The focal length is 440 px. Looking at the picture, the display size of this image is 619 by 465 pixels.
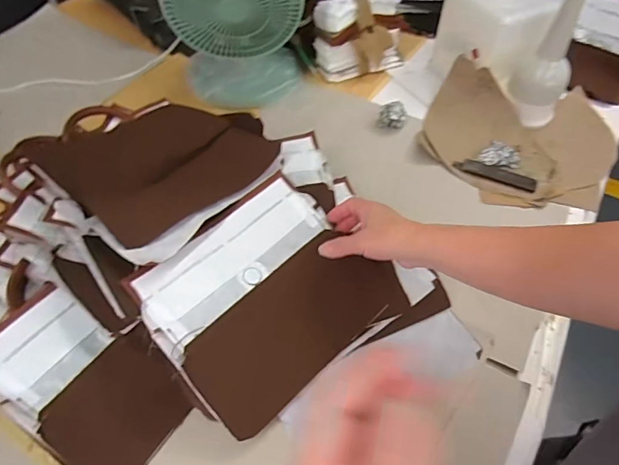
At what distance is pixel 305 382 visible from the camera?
20.51 inches

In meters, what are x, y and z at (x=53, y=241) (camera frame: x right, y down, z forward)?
(-0.291, 0.010, 0.512)

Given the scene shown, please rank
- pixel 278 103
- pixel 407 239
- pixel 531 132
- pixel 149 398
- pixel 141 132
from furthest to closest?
pixel 278 103
pixel 531 132
pixel 141 132
pixel 149 398
pixel 407 239

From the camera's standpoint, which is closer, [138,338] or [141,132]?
[138,338]

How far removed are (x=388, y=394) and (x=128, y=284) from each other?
324 millimetres

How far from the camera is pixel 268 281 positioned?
0.538 metres

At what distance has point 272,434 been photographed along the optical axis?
1.637ft

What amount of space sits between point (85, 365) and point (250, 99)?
0.518 metres

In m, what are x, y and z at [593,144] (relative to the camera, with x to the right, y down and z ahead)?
(0.493, -0.152, 0.737)

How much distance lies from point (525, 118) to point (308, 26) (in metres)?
0.433

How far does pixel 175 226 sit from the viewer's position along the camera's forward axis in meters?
0.507

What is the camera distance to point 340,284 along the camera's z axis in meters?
0.561

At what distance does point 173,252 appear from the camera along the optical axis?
0.496m

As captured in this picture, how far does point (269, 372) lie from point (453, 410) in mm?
222

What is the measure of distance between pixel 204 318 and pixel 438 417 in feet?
0.969

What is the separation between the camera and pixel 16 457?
50.6cm

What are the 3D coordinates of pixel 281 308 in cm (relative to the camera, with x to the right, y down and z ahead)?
(-3.4, 9.2, 53.4)

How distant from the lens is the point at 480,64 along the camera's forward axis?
75.5 centimetres

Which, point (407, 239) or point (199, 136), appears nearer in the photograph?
point (407, 239)

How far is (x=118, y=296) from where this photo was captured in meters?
0.481

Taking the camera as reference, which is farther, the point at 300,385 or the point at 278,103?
the point at 278,103

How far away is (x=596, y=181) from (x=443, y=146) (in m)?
0.248

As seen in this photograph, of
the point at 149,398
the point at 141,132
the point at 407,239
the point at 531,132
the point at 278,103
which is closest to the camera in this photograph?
the point at 407,239
